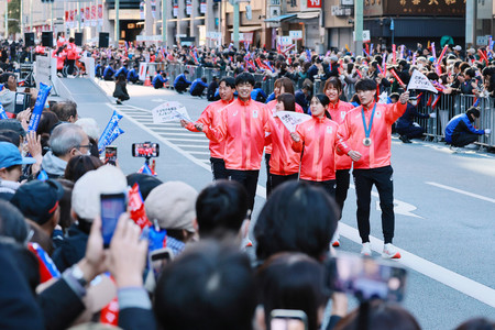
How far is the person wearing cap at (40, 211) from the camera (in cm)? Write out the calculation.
Opposite edges: (17, 189), (58, 221)
Physical size across the view: about 28.1 cm
Size in pixels = sqrt((58 - 17)^2 + (221 - 189)^2) = 52 px
Focal length: about 900 px
Depth = focal length * physical size / size in pixels = 900 * 28.1 / 52 = 486.3 cm
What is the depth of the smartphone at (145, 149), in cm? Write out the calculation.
Opposite edges: (131, 149), (159, 149)
Physical size across the view: about 25.0 cm
Size in pixels = 159 - 131 = 28 px
Depth = focal length * physical size / size in pixels = 900 * 25.0 / 28 = 803.6 cm
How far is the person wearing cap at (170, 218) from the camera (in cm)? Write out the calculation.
Opposite edges: (174, 180), (175, 256)
Physical size across the view: about 36.3 cm
Size in pixels = sqrt((175 - 174)^2 + (256 - 180)^2) = 76 px
Depth = focal length * physical size / size in pixels = 900 * 36.3 / 76 = 429.9 cm
